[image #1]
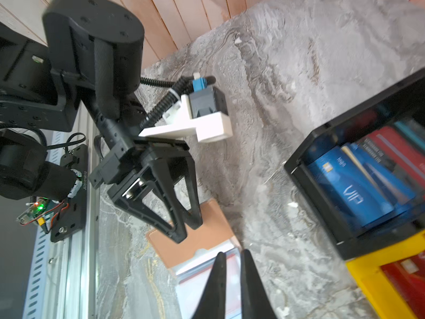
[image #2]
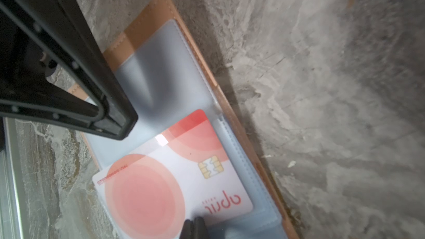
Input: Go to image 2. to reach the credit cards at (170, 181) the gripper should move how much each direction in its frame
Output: 0.4 inches left, 0.8 inches up and 0.5 inches forward.
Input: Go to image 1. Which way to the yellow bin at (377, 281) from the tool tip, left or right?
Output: Right, that's it.
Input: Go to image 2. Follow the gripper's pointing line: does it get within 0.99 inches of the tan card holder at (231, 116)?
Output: no
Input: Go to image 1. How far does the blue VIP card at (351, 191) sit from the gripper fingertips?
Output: approx 7.7 inches
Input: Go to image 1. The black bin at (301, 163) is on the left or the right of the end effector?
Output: Right, as far as I can tell.
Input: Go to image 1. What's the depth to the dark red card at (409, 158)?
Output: Roughly 8.6 inches.
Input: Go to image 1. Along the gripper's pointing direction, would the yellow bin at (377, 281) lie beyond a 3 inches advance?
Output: no
